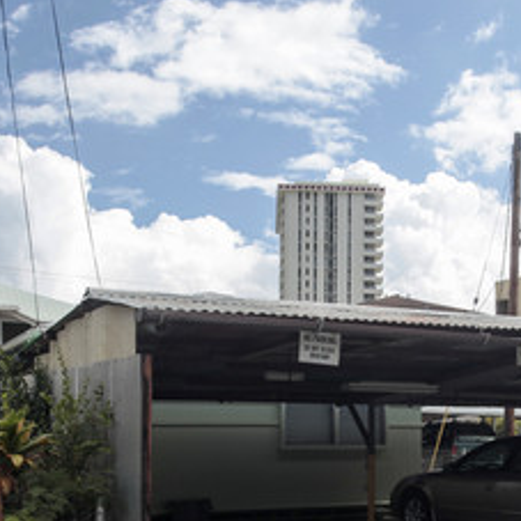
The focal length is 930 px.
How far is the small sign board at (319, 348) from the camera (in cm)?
717.2
